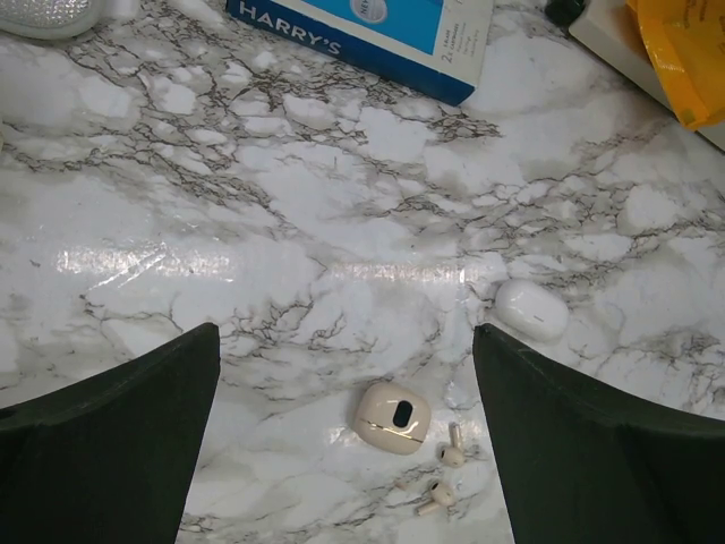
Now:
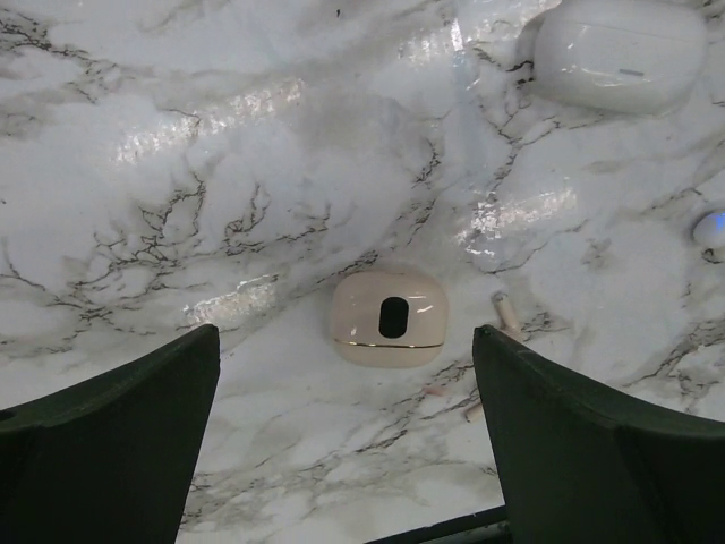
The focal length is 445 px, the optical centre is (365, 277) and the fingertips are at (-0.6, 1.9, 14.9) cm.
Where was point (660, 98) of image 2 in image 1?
[549, 335]
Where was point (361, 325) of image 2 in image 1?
[383, 413]
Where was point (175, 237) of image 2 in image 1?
[282, 327]
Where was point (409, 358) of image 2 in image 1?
[403, 446]
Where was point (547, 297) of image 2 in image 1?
[480, 435]
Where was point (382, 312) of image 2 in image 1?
[397, 408]
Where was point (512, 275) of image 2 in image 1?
[463, 414]
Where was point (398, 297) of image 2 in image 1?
[408, 402]
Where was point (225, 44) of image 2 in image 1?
[355, 239]
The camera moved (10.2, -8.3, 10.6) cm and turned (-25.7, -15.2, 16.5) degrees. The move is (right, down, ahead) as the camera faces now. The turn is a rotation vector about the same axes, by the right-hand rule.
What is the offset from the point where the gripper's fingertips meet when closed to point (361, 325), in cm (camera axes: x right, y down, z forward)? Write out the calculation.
Match in image 1: (383, 413)
Lens distortion: small
Corrected for the turn = (383, 413) rotated by (25.7, 15.2, -16.5) degrees = (514, 183)
Parallax in x = 514 − 361 = 153 px
Pixels from centre = 514 − 365 = 149 px
Depth = (focal length × move right − pixels from centre × move ahead) / parallax = (445 × 10.2 − 149 × 10.6) / 153 = (4539 − 1579.4) / 153 = 2959.6 / 153 = 19.3 cm
Right of the camera = (x − centre x) × depth / focal length = (361 − 365) × 19.3 / 445 = -0.2 cm
Down from the camera = (y − centre y) × depth / focal length = (325 − 277) × 19.3 / 445 = 2.1 cm
Offset = (right, down, depth) − fingertips = (-0.2, 2.1, 19.3) − (-0.6, 1.9, 14.9) = (0.4, 0.2, 4.4) cm
Between the fingers? no
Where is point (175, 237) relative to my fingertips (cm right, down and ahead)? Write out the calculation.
Match in image 1: (282, 327)
Lens distortion: small
Corrected for the turn = (282, 327) rotated by (25.7, 15.2, -16.5) degrees = (389, 129)
Parallax in x = 389 − 175 = 214 px
Pixels from centre = 389 − 365 = 24 px
Depth = (focal length × move right − pixels from centre × move ahead) / parallax = (445 × 10.2 − 24 × 10.6) / 214 = (4539 − 254.4) / 214 = 4284.6 / 214 = 20.0 cm
Right of the camera = (x − centre x) × depth / focal length = (175 − 365) × 20.0 / 445 = -8.5 cm
Down from the camera = (y − centre y) × depth / focal length = (237 − 277) × 20.0 / 445 = -1.8 cm
Offset = (right, down, depth) − fingertips = (-8.5, -1.8, 20.0) − (-0.6, 1.9, 14.9) = (-7.9, -3.7, 5.1) cm
Between the fingers? no
